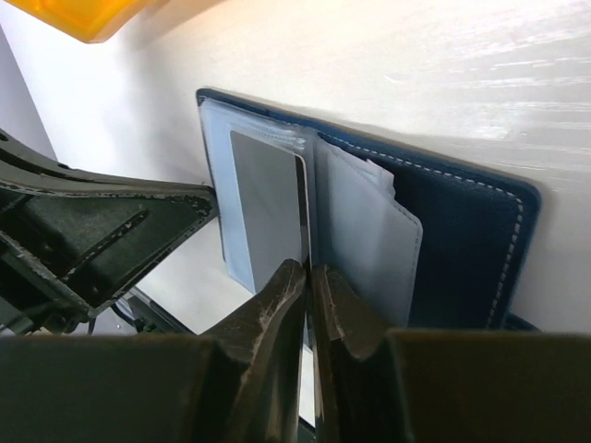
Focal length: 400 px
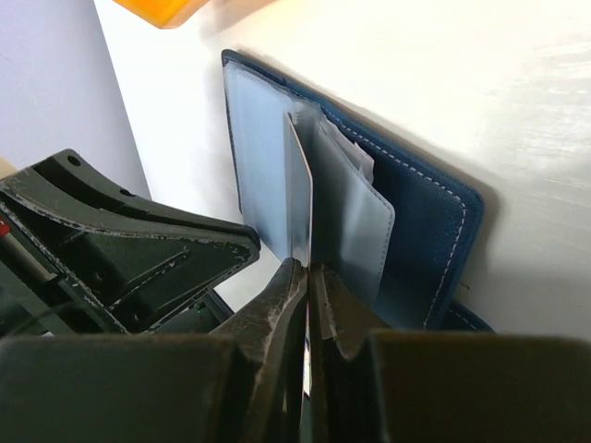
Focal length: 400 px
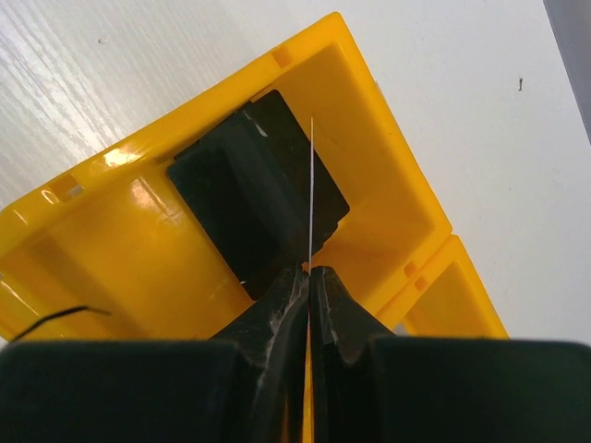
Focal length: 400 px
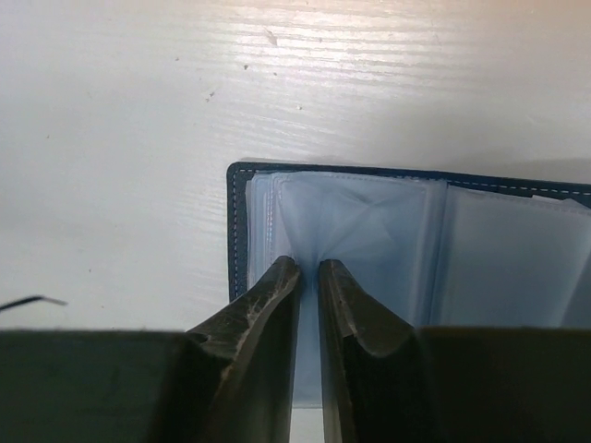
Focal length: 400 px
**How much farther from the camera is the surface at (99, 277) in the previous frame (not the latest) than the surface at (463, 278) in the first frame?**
0.082 metres

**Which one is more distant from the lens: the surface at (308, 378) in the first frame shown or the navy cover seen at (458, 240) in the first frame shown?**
The surface at (308, 378) in the first frame shown

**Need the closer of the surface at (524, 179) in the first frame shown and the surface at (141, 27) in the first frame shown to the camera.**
The surface at (524, 179) in the first frame shown

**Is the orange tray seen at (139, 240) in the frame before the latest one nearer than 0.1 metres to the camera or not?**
No

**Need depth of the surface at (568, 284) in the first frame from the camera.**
0.098 metres

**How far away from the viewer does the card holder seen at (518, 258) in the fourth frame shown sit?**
0.143 metres

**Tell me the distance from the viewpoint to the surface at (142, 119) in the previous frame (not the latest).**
0.204 metres

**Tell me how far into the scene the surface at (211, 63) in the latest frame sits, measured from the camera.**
0.155 metres

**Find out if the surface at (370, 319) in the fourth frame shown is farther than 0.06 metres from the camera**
Yes

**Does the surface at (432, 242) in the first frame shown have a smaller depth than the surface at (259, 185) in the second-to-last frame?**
Yes

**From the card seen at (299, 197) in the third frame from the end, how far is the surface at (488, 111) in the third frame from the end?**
0.080 metres

